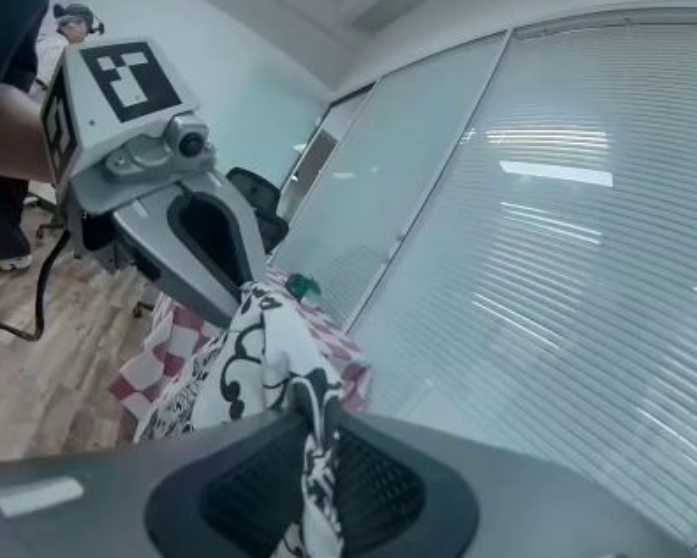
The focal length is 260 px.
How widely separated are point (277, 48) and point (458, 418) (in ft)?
10.258

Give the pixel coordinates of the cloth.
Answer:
(322, 525)

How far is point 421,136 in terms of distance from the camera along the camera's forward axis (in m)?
1.122

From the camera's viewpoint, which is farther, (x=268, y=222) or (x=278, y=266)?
(x=278, y=266)

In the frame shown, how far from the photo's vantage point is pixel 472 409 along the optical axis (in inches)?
23.45

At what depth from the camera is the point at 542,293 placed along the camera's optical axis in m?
0.578

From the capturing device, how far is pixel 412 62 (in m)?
1.443

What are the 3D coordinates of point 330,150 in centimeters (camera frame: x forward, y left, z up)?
(230.7, 15.5, 118.6)

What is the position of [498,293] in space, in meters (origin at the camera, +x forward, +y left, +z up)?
(0.663, -0.398, -0.036)

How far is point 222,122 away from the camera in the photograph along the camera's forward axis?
211.1cm

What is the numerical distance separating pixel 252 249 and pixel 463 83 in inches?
53.05

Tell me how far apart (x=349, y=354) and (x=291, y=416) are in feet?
2.408

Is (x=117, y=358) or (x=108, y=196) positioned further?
(x=117, y=358)

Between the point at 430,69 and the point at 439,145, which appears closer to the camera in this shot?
the point at 439,145

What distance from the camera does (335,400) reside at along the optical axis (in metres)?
0.103

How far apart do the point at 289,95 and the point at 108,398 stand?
9.242 feet

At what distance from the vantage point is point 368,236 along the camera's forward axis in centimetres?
113.6

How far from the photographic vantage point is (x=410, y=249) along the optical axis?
945 mm
